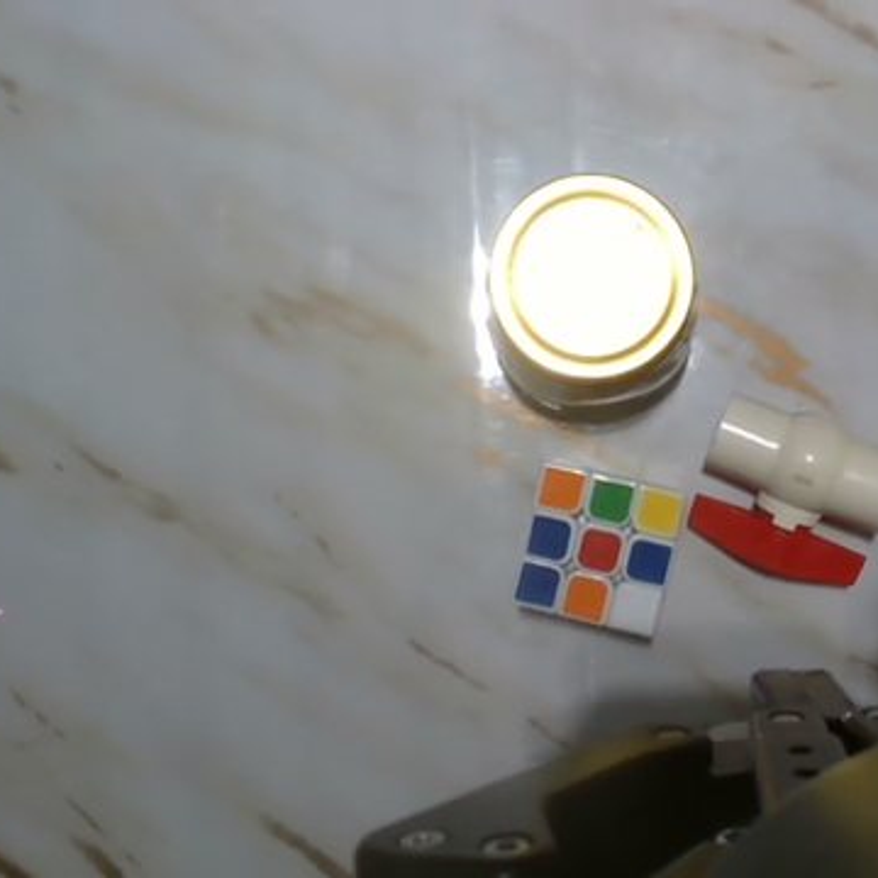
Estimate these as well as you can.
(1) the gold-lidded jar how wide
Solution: 2.7 in
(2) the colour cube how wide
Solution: 2.1 in
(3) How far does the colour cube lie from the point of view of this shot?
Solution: 16.0 in
